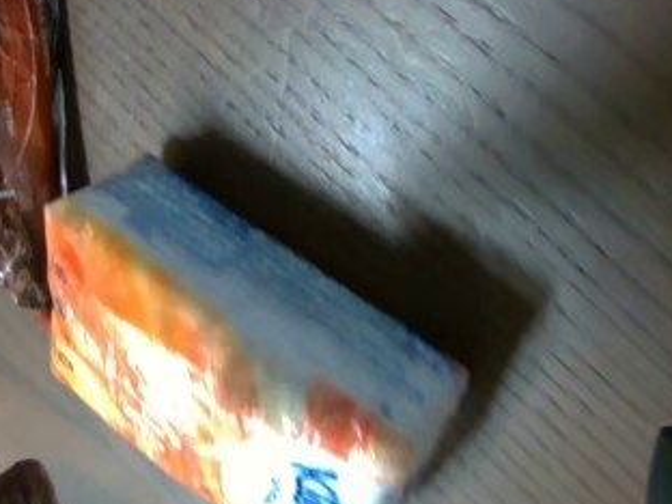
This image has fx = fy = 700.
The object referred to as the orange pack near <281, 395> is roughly 3 inches long.
